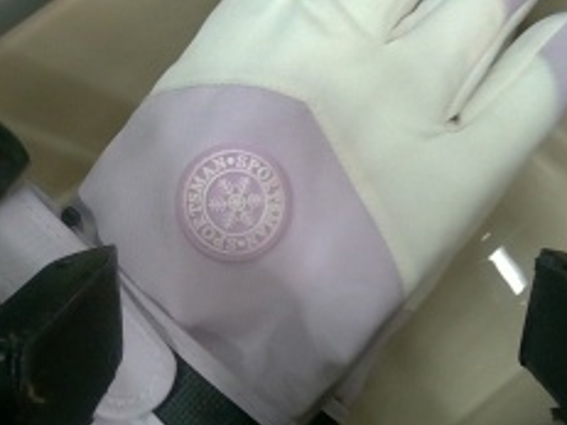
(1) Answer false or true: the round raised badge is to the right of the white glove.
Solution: false
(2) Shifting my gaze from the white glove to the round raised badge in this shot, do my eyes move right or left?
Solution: left
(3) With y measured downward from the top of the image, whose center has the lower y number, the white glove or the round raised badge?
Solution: the white glove
